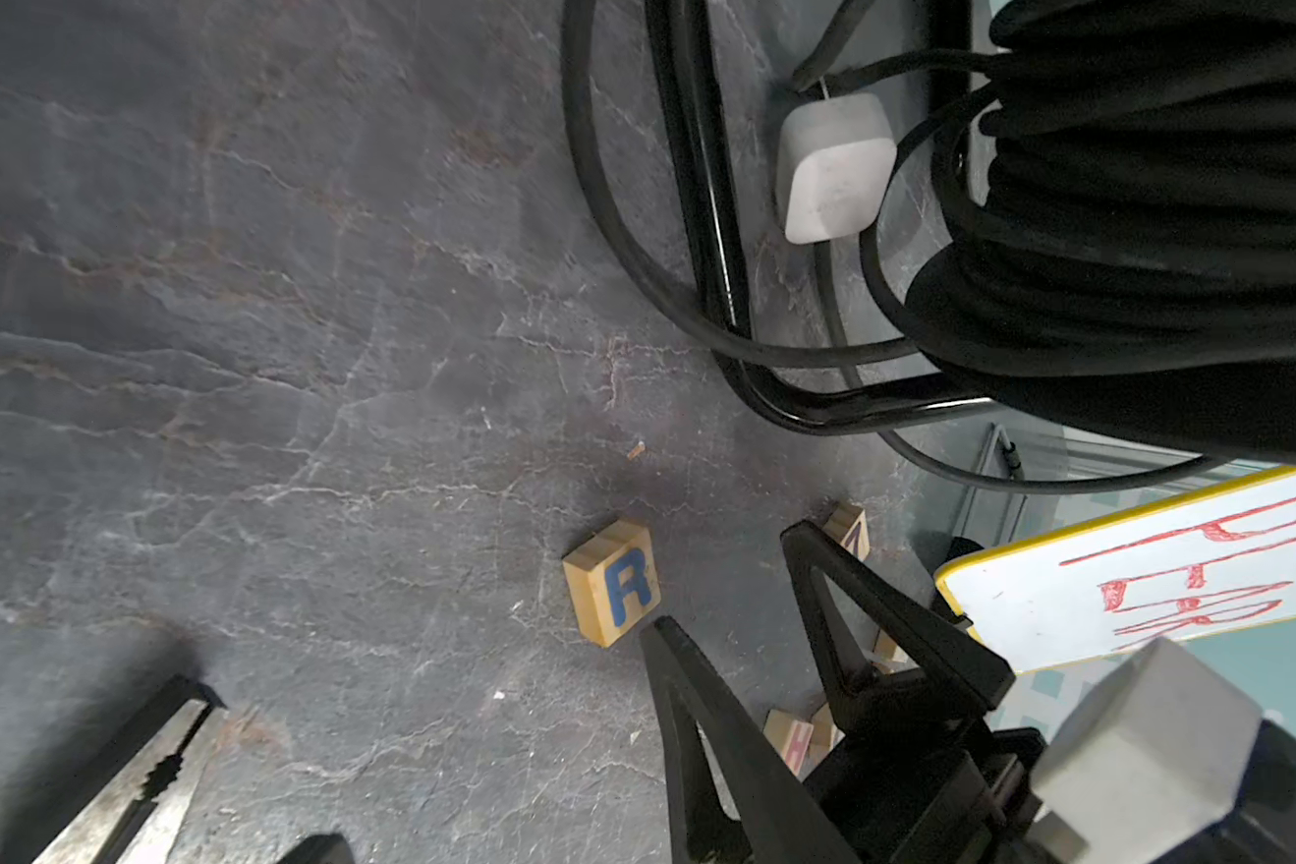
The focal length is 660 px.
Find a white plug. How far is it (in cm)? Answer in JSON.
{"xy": [833, 138], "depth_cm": 22.2}
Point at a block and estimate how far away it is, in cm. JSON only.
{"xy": [611, 576], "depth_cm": 21.9}
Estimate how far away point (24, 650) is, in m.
0.123
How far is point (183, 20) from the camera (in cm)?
12.2
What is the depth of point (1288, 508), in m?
0.386
